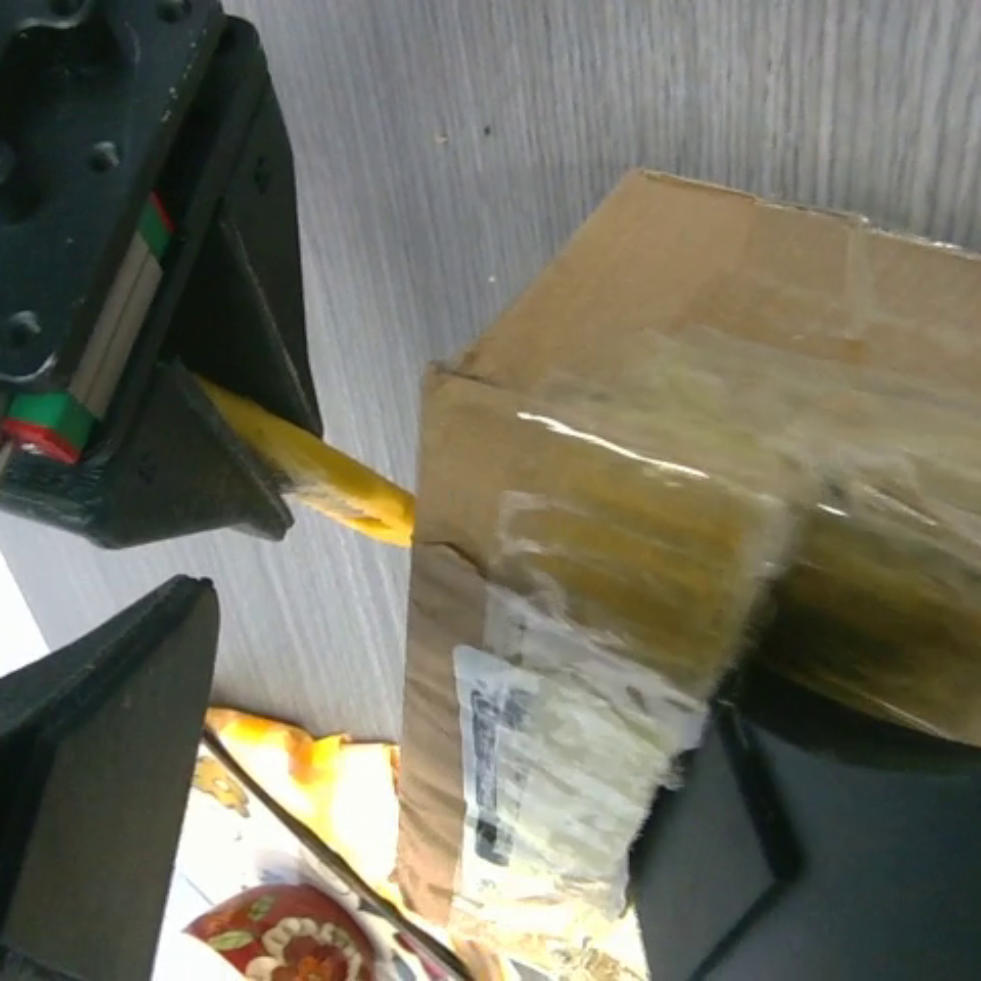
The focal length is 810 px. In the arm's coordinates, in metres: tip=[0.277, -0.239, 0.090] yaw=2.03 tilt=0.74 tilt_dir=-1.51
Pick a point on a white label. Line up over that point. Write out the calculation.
White label: pixel (548, 767)
Where the gripper would land: (595, 434)
Error right in the image ≈ 0.046 m, ignoring height (the point only appears left of the landing spot because of the viewpoint)
Error up in the image ≈ 0.011 m, ignoring height (the point only appears below the landing spot because of the viewpoint)
Image right, in the arm's axes = (cos(yaw), sin(yaw)) = (cos(2.03), sin(2.03)) = (-0.443, 0.896)
Image up, in the arm's axes = (-sin(yaw), cos(yaw)) = (-0.896, -0.443)
Move = error right * image right + error up * image up = 0.046 * (-0.443, 0.896) + 0.011 * (-0.896, -0.443) = (-0.030, 0.036) m
Target = tip + move = (0.277, -0.239) + (-0.030, 0.036) = (0.247, -0.203) m
Length of the move = sqrt((-0.030)^2 + 0.036^2) = 0.047 m
Already lined up (within 0.02 m)? 0.047 >= 0.02, so no
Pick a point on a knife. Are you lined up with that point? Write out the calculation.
Knife: pixel (334, 475)
Where the gripper would land: (595, 434)
Error right in the image ≈ -0.018 m
Error up in the image ≈ 0.017 m, ignoring height (the point only appears below the landing spot because of the viewpoint)
Image right, in the arm's axes = (cos(yaw), sin(yaw)) = (cos(2.03), sin(2.03)) = (-0.443, 0.896)
Image up, in the arm's axes = (-sin(yaw), cos(yaw)) = (-0.896, -0.443)
Move = error right * image right + error up * image up = -0.018 * (-0.443, 0.896) + 0.017 * (-0.896, -0.443) = (-0.007, -0.024) m
Target = tip + move = (0.277, -0.239) + (-0.007, -0.024) = (0.270, -0.263) m
Length of the move = sqrt((-0.007)^2 + (-0.024)^2) = 0.025 m
Lined up (within 0.02 m)? 0.025 >= 0.02, so no
